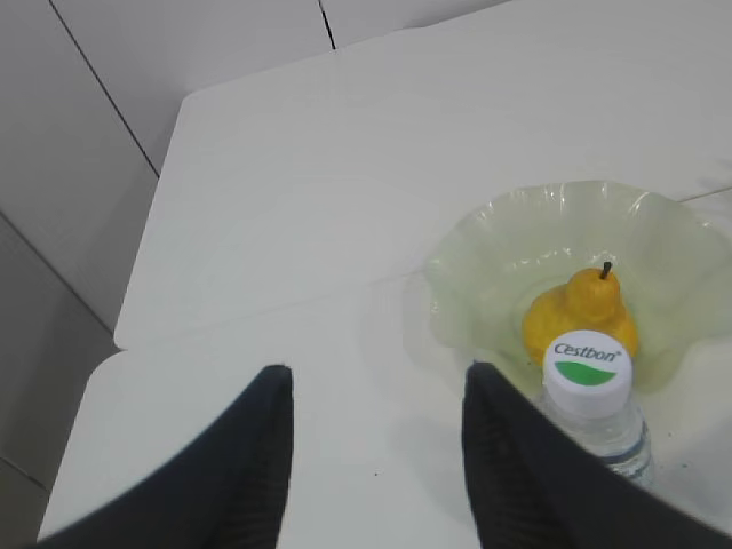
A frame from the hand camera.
Q1. Between the spot at x=709, y=68 and the bottle cap seen at x=586, y=364, what's the distance?
Options: 603 mm | 330 mm | 181 mm
A1. 603 mm

Q2. Between the spot at x=81, y=240 and the spot at x=36, y=241, what's the distance?
Options: 89 mm | 175 mm | 125 mm
A2. 89 mm

Q3. Between the spot at x=683, y=367 and the spot at x=180, y=414, what's the distance?
Options: 217 mm | 392 mm
A3. 392 mm

